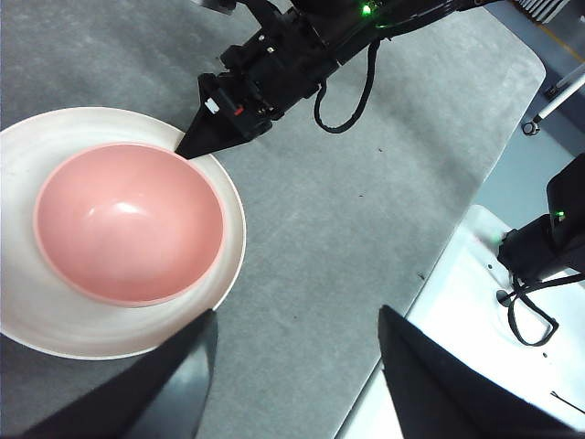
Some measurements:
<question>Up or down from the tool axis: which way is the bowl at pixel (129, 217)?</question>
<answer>down</answer>
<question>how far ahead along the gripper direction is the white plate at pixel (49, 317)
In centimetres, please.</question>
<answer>about 11.9 centimetres</answer>
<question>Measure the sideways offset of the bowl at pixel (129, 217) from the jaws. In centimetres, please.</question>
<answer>left: 13.8 centimetres</answer>
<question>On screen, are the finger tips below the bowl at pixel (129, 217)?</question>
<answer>yes</answer>
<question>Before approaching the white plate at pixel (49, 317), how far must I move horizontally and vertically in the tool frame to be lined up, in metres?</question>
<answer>left: 0.158 metres, then down: 0.078 metres</answer>
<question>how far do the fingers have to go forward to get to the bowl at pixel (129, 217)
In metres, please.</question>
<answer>about 0.210 metres</answer>
